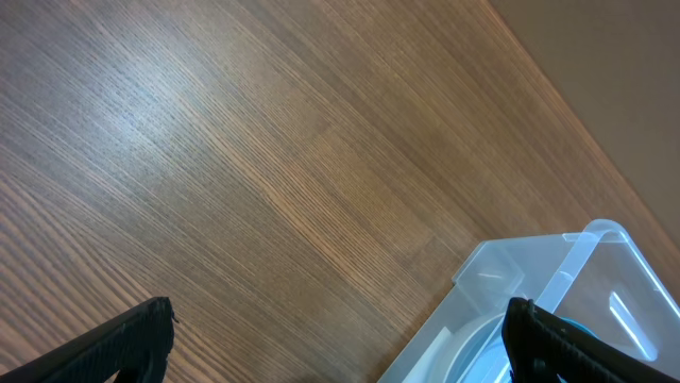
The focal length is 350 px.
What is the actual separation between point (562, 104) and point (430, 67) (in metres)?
0.209

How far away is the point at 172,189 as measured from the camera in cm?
29.5

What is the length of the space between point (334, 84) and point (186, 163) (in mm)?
163

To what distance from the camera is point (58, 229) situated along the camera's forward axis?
0.266m

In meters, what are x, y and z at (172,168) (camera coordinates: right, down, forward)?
(-0.145, -0.021, 0.297)

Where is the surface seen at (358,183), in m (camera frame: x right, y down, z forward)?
(0.018, -0.009, 0.353)

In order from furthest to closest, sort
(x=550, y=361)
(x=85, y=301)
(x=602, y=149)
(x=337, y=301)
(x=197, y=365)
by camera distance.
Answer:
(x=602, y=149)
(x=337, y=301)
(x=197, y=365)
(x=85, y=301)
(x=550, y=361)

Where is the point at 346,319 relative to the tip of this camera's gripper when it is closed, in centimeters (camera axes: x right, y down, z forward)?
(0.7, 9.0, 24.0)

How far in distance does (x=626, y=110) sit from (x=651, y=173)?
110mm

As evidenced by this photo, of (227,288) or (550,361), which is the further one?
(227,288)

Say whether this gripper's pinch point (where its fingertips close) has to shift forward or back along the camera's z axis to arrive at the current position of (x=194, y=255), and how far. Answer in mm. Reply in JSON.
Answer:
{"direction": "forward", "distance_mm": 201}

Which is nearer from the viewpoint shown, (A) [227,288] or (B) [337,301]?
(A) [227,288]

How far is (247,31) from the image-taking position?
32.9cm

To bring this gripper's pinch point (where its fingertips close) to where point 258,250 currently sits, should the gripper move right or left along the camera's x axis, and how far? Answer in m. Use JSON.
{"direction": "left", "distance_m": 0.074}

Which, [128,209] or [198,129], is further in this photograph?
[198,129]

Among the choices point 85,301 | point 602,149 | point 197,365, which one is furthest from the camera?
point 602,149

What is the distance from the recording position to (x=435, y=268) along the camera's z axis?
37.3 centimetres

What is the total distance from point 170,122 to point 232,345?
20.1 centimetres

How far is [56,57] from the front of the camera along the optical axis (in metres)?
0.276

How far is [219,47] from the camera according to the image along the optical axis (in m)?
0.319

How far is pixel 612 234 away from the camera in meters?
0.276

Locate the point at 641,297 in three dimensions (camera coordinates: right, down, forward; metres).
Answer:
(0.272, 0.094, 0.308)

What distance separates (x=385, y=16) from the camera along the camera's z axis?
1.255ft

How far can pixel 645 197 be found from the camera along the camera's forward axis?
0.495 metres

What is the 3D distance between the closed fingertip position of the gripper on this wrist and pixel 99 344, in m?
0.055

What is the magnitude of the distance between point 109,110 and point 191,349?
212 millimetres

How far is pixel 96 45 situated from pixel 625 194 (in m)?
0.655
